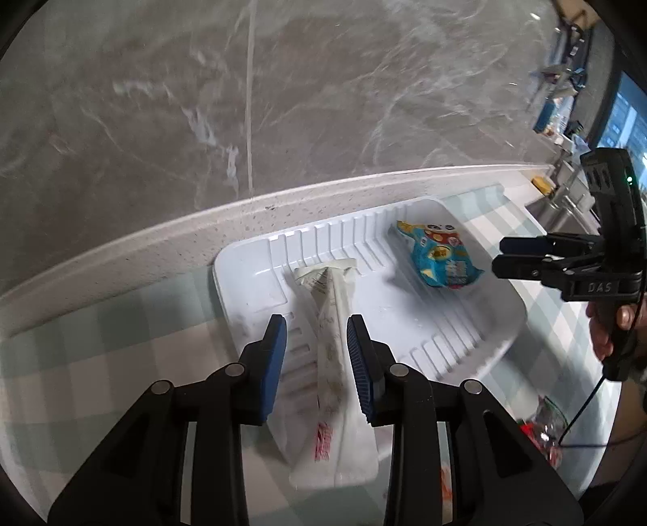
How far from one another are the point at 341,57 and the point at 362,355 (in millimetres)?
192

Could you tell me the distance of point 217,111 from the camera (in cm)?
13.7

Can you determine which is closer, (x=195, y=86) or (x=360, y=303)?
(x=195, y=86)

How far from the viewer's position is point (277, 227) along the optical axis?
0.756 ft

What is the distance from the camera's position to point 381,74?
16.3 cm

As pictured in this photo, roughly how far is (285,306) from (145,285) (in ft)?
0.44

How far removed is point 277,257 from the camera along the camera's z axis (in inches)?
9.13

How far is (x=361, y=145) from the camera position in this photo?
0.22 m

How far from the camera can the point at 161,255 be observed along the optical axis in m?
0.19

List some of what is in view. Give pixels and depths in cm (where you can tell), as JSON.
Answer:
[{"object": "blue snack bag", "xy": [439, 253], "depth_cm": 22.1}, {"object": "desk", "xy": [148, 344], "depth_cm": 17.0}, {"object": "long white snack packet", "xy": [334, 356]}, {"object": "white ribbed tray", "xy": [243, 279], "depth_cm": 21.3}, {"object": "grey marble wall", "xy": [324, 81], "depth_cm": 15.3}]

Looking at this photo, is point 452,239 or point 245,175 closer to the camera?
point 245,175

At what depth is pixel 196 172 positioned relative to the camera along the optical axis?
0.17 meters

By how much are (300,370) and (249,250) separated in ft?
0.36

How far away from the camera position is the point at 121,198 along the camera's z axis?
14.2 cm

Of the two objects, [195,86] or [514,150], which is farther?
[514,150]

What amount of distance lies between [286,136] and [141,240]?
0.15 m

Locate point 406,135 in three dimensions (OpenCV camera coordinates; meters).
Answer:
(0.095, -0.132, 0.232)

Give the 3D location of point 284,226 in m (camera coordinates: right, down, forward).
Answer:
(-0.030, -0.031, 0.233)
